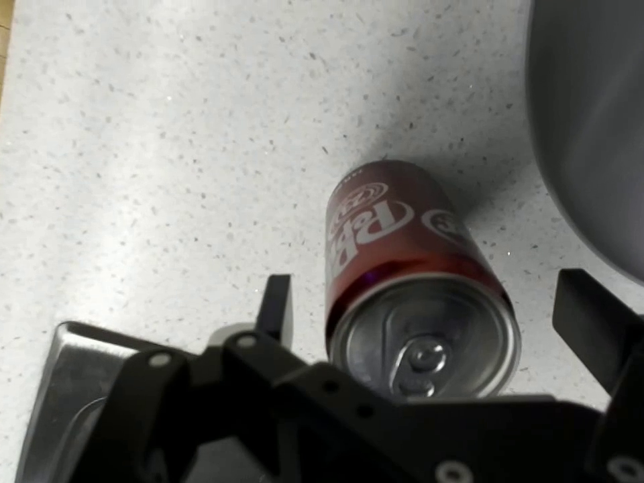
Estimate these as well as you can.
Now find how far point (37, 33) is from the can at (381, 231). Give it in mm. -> 163 millimeters.
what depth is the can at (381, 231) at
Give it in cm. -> 15.3 centimeters.
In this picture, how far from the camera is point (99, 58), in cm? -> 20.4 centimeters.
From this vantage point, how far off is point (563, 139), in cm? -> 20.6 centimeters.
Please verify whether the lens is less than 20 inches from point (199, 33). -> Yes.
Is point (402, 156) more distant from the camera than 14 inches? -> No.
